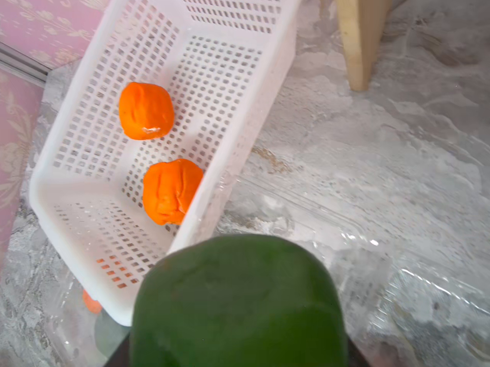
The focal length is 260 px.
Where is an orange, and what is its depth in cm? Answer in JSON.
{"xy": [146, 105], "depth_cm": 32.5}
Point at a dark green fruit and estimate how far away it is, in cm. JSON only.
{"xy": [238, 336], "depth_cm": 6.6}
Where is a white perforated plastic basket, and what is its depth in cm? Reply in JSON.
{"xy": [197, 29], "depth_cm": 39.7}
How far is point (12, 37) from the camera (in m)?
0.555
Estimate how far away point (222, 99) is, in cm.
34.9
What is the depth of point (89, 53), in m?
0.340
